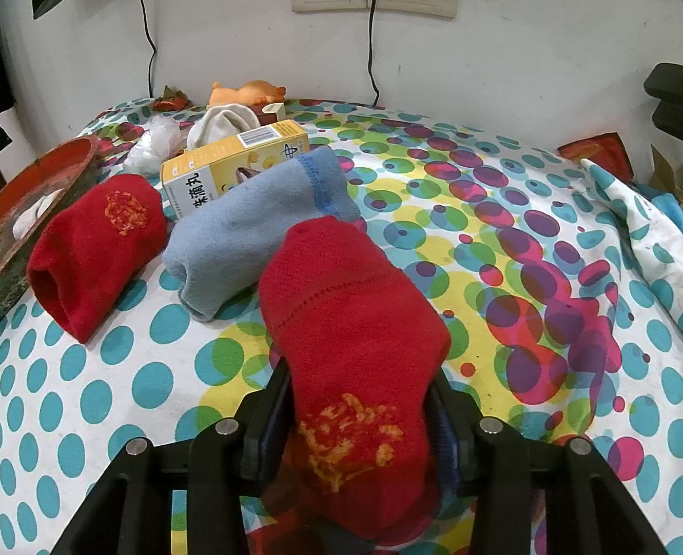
What's the length of the vector from the dotted cloth near x=512, y=246 to the blue sock near x=251, y=225 (millimetres)? Answer: 148 millimetres
What's the length of the vector from the orange toy near x=246, y=92 to the red sock near x=353, y=328 (millimetres)? Answer: 287 millimetres
What's the length of the vector from the point at x=190, y=376 to the point at x=309, y=302 (millimetres)? Answer: 75 millimetres
